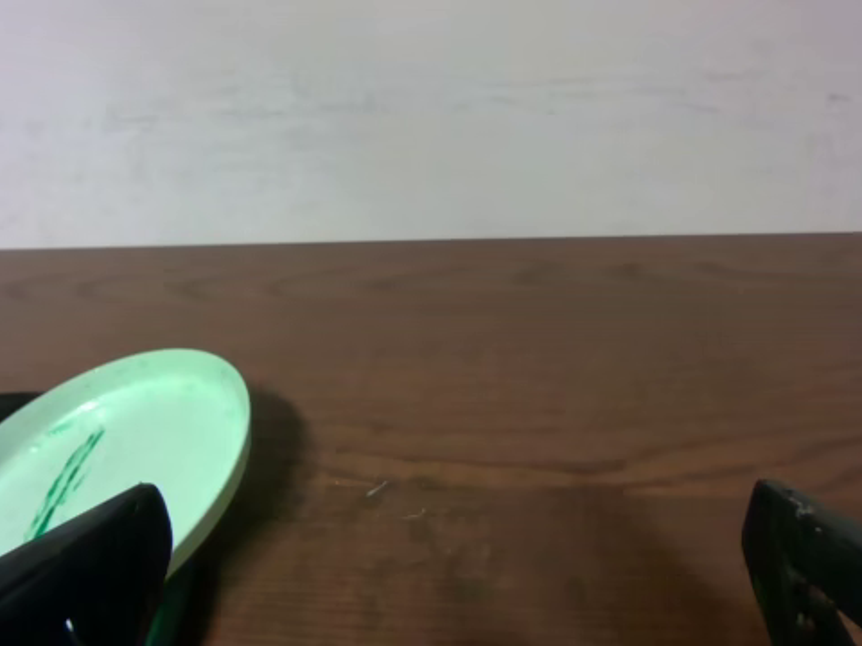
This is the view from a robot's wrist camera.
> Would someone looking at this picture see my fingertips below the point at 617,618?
no
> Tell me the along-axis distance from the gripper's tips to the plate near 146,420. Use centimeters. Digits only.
22.1
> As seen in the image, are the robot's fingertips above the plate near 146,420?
no
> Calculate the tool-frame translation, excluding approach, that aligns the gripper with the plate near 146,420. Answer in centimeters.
left by 18.2, down by 12.9
